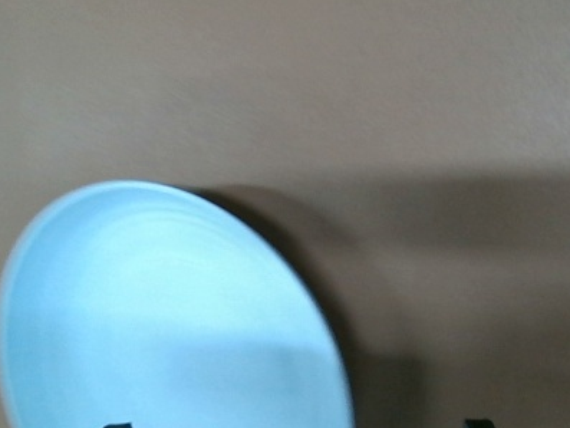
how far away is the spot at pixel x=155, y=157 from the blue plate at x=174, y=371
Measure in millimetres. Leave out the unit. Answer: 107
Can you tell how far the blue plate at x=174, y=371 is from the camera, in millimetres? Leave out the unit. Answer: 281
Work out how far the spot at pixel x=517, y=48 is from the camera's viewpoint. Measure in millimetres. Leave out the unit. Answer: 198
